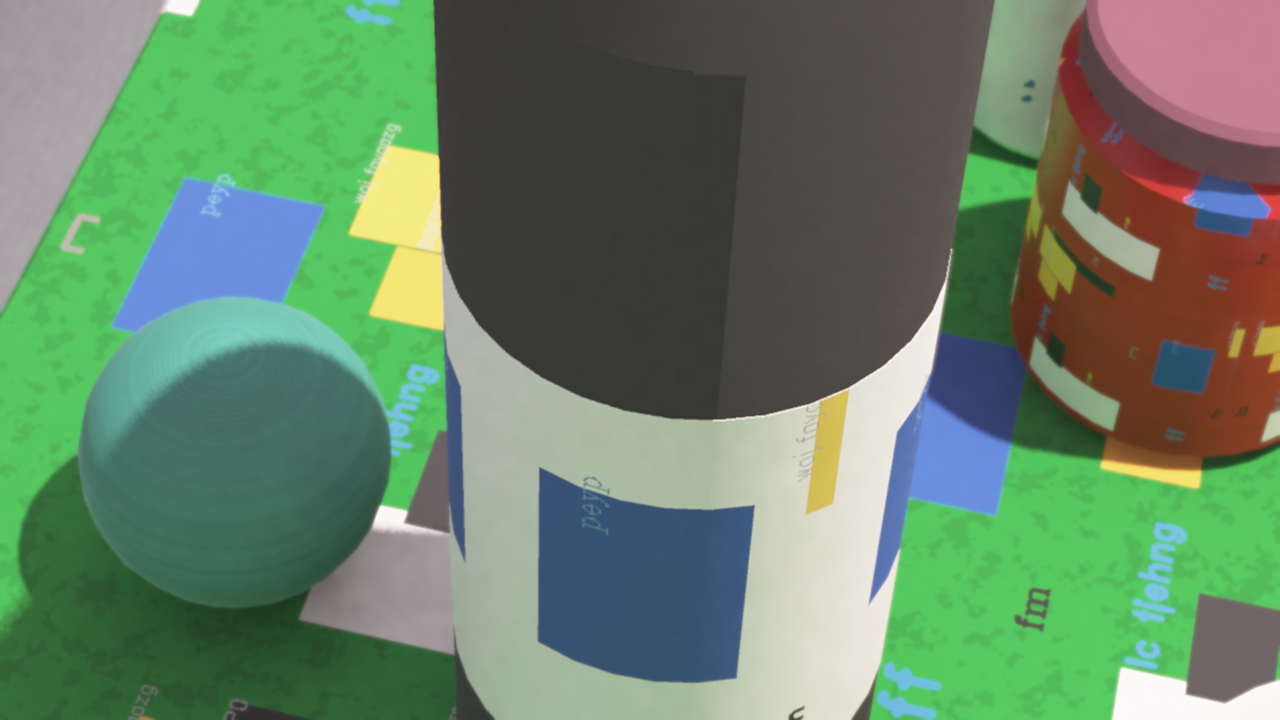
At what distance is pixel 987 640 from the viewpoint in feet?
2.000

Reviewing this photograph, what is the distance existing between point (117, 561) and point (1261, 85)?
26.9cm

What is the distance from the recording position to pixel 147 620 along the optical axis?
60.6cm

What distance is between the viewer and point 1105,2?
0.589 m

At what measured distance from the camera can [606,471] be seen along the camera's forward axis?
0.462 m

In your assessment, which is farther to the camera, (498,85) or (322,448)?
(322,448)

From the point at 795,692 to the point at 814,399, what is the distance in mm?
89

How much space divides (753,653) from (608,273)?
0.105m

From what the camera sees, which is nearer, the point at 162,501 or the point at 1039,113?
the point at 162,501

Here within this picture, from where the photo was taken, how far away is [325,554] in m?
0.580

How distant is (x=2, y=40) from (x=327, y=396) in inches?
44.62

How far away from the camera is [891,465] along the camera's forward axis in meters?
0.485

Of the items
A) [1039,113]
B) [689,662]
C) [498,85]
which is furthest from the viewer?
[1039,113]

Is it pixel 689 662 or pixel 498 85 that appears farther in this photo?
pixel 689 662

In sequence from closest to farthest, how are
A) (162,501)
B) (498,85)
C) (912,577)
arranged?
(498,85) → (162,501) → (912,577)

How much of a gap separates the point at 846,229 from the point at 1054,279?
214 millimetres

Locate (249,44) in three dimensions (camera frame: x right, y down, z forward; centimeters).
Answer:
(-10.3, -8.3, 72.5)

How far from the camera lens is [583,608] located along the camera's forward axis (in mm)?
494

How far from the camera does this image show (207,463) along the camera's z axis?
0.561 metres

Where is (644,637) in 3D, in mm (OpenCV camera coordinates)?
(1, 50, 495)

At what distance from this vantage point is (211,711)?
59.1 cm

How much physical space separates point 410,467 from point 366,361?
1.34 inches

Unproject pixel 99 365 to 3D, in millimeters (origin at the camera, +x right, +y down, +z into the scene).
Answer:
(-128, 1, 653)
